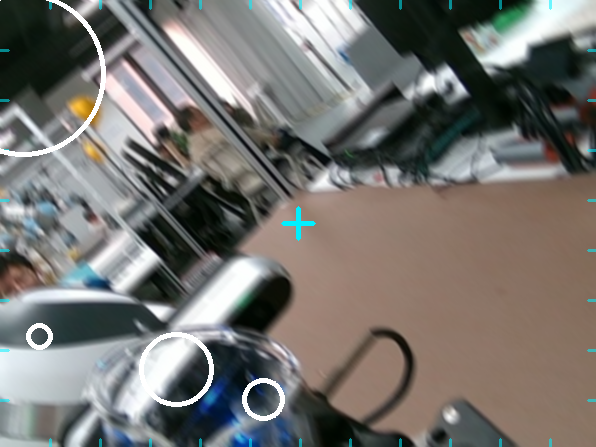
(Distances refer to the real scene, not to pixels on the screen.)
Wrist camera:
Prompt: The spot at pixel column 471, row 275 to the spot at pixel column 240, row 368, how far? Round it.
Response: Roughly 51cm in a straight line.

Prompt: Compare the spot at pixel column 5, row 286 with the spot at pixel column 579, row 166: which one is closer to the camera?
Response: The spot at pixel column 579, row 166 is closest.

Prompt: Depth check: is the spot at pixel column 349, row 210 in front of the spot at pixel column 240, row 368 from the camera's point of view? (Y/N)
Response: N

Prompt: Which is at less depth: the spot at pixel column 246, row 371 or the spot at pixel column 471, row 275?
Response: The spot at pixel column 246, row 371 sits closer.

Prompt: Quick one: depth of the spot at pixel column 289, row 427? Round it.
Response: I'd estimate 14cm.

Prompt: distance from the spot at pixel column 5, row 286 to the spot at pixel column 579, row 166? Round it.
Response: Around 184cm.

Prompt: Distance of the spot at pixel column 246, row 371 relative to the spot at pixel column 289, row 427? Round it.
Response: 2cm

